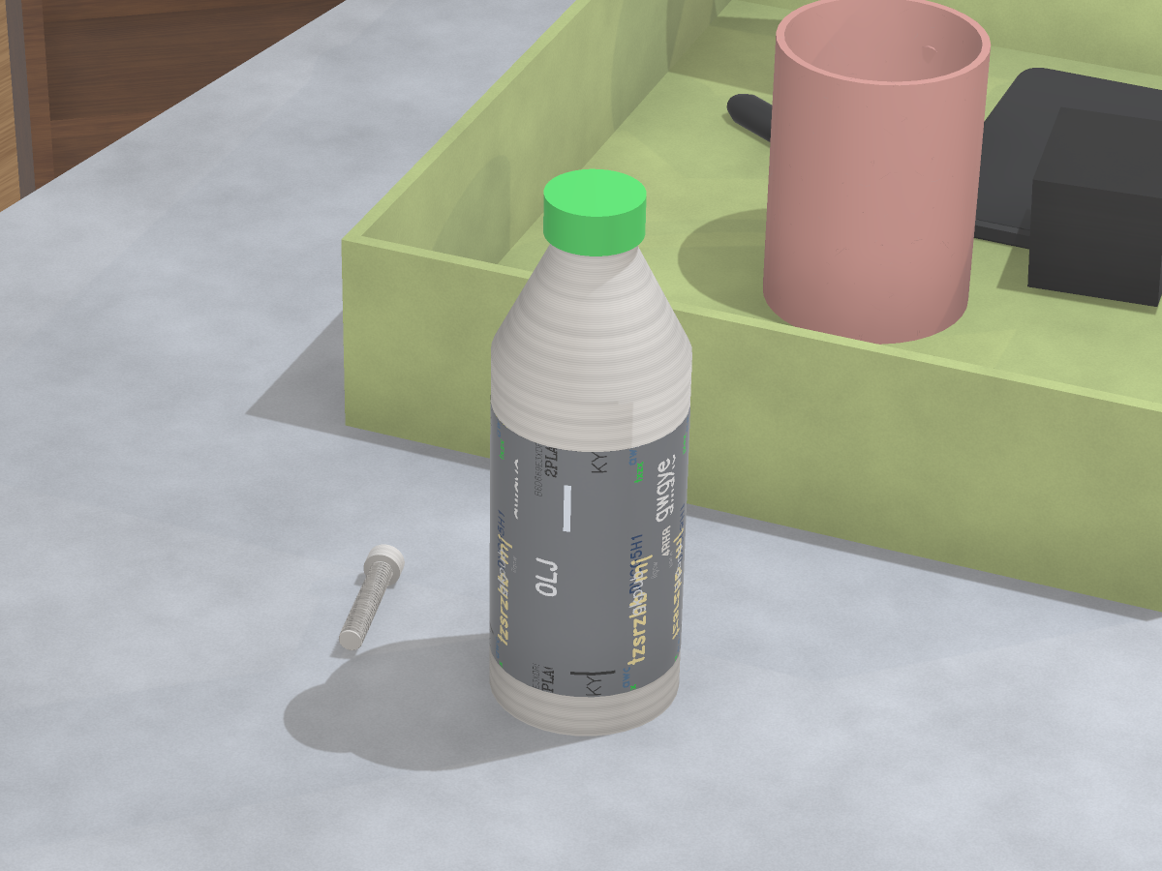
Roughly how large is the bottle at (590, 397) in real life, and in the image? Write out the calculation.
Actual size ≈ 18.0 cm
Edges: (585, 736), (594, 169)
Apparent size = √((594 - 585)² + (736 - 169)²) = 567 px
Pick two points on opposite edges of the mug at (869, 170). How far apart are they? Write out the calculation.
Actual size ≈ 7.7 cm
Edges: (769, 165), (978, 176)
Apparent size = √((978 - 769)² + (176 - 165)²) = 209 px
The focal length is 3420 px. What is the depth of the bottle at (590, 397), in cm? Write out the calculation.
Distance from the camera = focal length × actual size / apparent size = 3420 × 18.0 / 567 = 108.6 cm
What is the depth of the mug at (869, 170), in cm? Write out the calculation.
Distance from the camera = focal length × actual size / apparent size = 3420 × 7.7 / 209 = 126.0 cm
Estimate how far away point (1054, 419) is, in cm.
110.4
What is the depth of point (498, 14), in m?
1.52
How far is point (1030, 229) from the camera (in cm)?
128.2
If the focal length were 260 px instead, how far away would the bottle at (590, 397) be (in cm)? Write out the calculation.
Distance from the camera = focal length × actual size / apparent size = 260 × 18.0 / 567 = 8.3 cm
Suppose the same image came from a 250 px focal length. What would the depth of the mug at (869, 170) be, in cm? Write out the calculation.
Distance from the camera = focal length × actual size / apparent size = 250 × 7.7 / 209 = 9.2 cm
